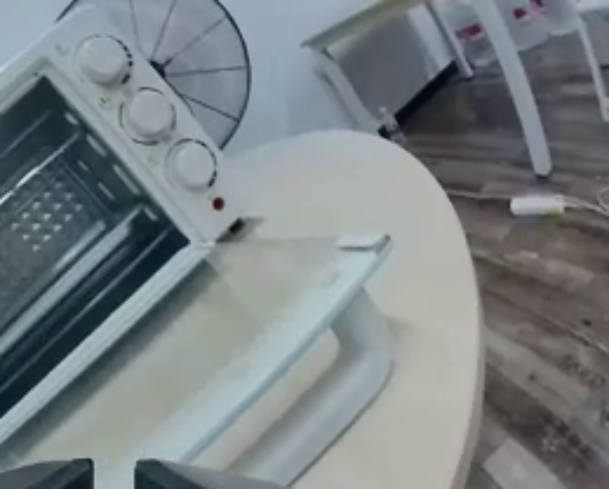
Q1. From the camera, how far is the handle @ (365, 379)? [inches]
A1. 6.5 inches.

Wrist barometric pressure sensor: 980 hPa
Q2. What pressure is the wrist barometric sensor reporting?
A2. It is reporting 980 hPa.

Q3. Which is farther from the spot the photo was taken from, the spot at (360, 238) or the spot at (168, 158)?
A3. The spot at (168, 158).

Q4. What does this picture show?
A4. A white countertop appliance with three knobs sits on a pale round-edged table, with a wood-look floor and some white furniture legs in the background.

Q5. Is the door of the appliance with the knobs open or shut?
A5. The door is open.

